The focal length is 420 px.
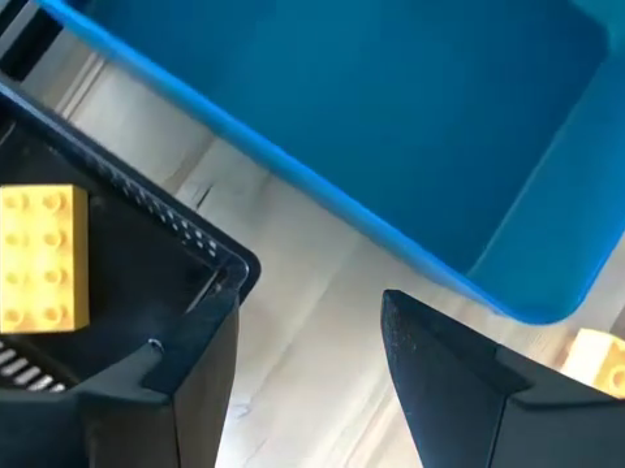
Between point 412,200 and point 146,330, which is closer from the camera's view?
point 146,330

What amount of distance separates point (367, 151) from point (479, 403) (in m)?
0.168

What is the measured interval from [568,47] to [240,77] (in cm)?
17.7

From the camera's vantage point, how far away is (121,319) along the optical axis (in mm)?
196

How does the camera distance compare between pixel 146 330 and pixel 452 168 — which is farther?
pixel 452 168

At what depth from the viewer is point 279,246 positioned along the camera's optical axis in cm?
21.0

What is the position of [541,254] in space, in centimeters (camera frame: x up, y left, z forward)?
(-0.9, -9.9, 19.0)

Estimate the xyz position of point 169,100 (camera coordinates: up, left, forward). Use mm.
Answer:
(66, 71, 204)

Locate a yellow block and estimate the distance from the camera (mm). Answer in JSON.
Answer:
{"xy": [42, 255], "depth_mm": 174}

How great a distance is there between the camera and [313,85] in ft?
0.711

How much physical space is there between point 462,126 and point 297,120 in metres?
0.087

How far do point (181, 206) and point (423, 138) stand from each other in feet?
0.433

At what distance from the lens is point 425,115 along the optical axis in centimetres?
22.4

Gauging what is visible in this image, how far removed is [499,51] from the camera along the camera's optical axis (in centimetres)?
23.2

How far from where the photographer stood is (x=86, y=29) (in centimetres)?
14.9

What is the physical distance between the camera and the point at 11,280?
17.1 cm

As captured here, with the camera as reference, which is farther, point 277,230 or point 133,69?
point 277,230

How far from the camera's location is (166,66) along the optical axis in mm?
206
